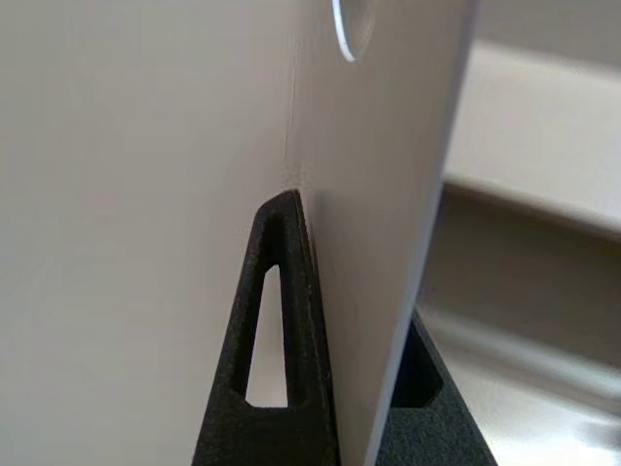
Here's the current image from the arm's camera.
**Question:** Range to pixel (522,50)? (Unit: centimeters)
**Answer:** 125.4 cm.

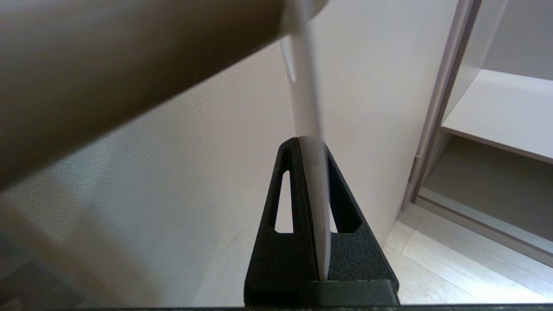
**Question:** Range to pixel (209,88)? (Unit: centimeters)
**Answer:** 17.3 cm.

